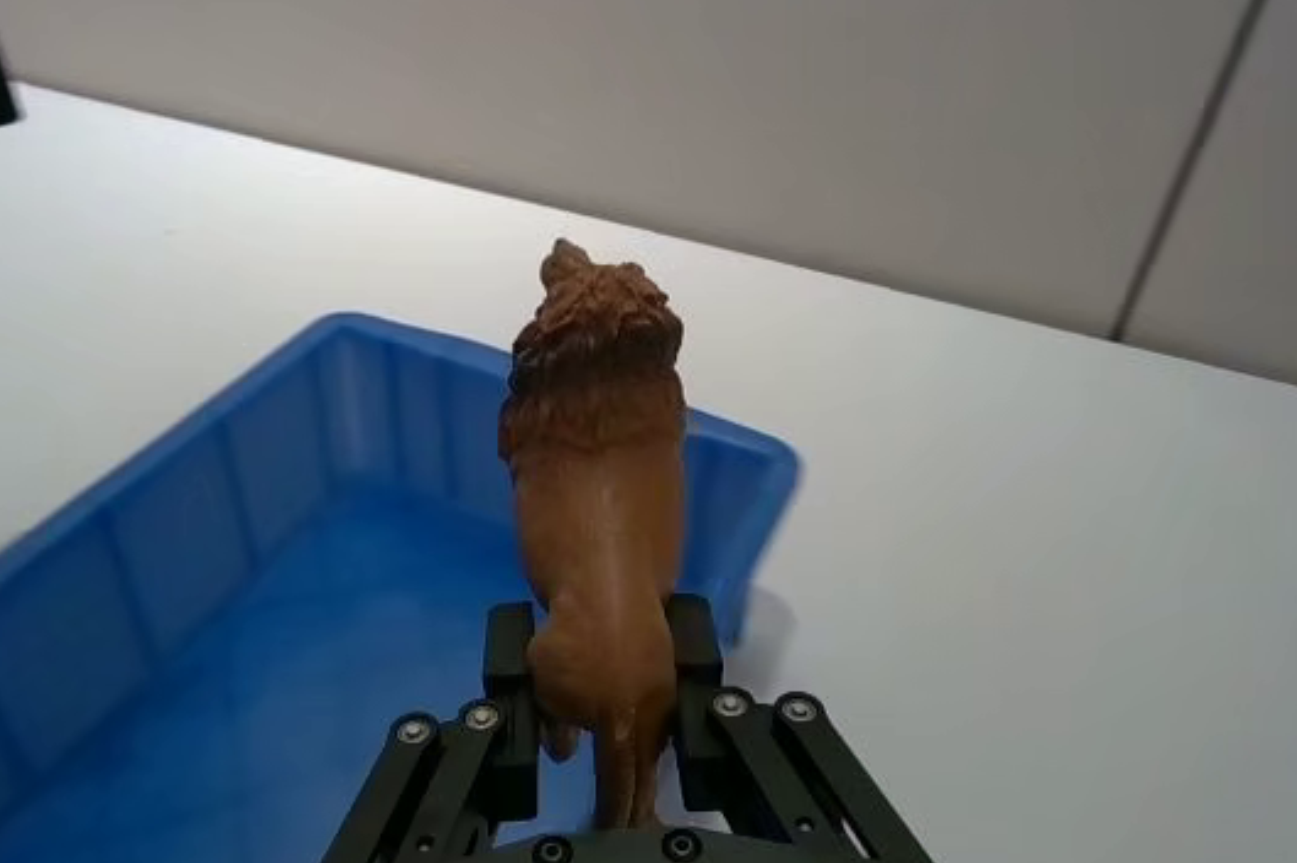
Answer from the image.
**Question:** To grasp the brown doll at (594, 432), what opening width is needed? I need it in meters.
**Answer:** 0.028 m

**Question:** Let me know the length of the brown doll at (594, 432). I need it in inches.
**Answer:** 3.1 in

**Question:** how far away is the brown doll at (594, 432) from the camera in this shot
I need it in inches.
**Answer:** 6.4 in

